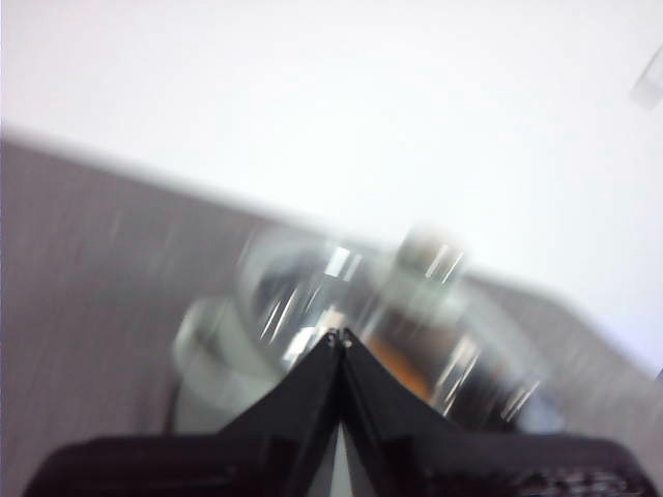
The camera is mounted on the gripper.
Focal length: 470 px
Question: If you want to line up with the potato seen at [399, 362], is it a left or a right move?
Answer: right

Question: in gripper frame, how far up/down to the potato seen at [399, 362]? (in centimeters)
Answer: down by 15.4

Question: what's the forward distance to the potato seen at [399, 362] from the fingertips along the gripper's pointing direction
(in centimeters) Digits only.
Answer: 21.8

